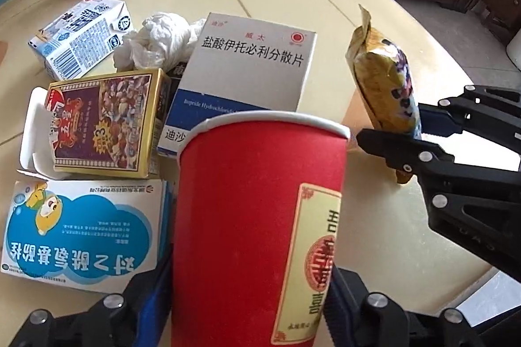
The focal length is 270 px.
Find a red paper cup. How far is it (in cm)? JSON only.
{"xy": [256, 243], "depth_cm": 7.5}
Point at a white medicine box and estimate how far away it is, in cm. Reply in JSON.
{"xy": [243, 75], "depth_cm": 12.3}
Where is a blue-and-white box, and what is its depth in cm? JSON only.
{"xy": [83, 234], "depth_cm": 12.0}
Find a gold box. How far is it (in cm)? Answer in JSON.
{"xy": [106, 123], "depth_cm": 13.3}
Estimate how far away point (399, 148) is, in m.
0.129
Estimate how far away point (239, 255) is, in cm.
7.5
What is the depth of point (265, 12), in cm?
23.2
